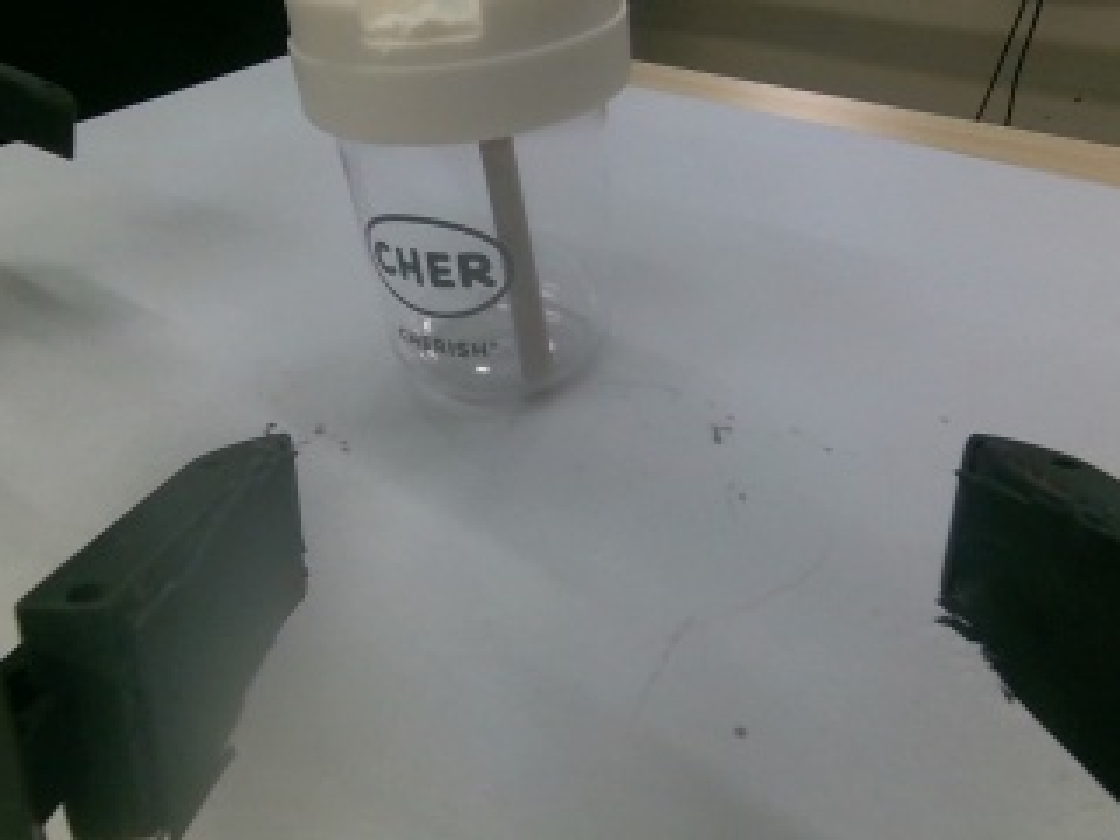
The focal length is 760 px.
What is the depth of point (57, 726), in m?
0.061
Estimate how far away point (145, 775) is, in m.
0.063
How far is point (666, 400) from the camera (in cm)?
22.6
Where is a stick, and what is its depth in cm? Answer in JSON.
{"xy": [498, 148], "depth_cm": 17.3}
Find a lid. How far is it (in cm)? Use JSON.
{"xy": [425, 71], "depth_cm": 15.7}
